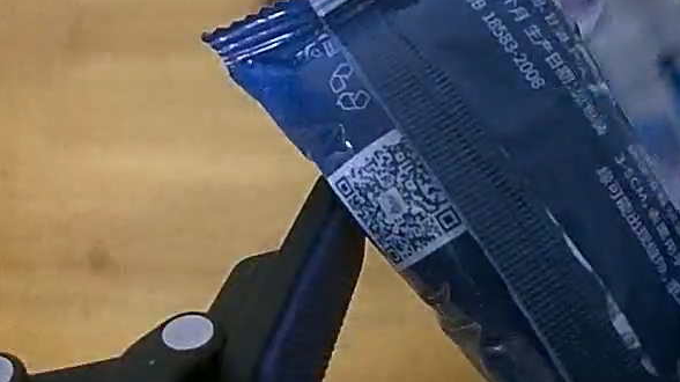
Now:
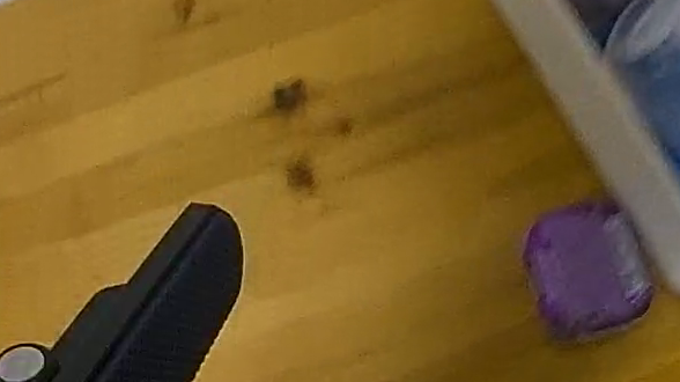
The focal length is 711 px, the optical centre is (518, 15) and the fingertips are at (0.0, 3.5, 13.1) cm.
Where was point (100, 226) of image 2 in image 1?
[91, 59]
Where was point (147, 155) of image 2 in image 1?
[149, 9]
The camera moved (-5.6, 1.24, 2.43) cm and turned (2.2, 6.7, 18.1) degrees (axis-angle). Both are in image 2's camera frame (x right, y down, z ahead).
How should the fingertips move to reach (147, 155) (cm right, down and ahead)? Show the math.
In image 1: (149, 9)
Lens distortion: significant, but it mostly cancels in the depth
Corrected for the turn = (149, 9) rotated by (-2.2, -6.7, -18.1) degrees = (58, 174)
Disparity in x = 58 − 147 = -89 px
Pixels from centre = 58 − 518 = -460 px
Depth = (focal length × move right − pixels from centre × move ahead) ÷ disparity = (711 × (-5.6) − (-460) × 2.43) ÷ (-89) = (-3981.6 − (-1117.8)) ÷ (-89) = -2863.8 ÷ (-89) = 32.2 cm
Right of the camera ≈ -19.0 cm
Down from the camera ≈ 7.2 cm
From the fingertips = (right, down, depth) − fingertips = (-19.0, 7.2, 32.2) − (0.0, 3.5, 13.1) = (-19.0, 3.7, 19.1) cm
Would closing now pinch that exact spot? no
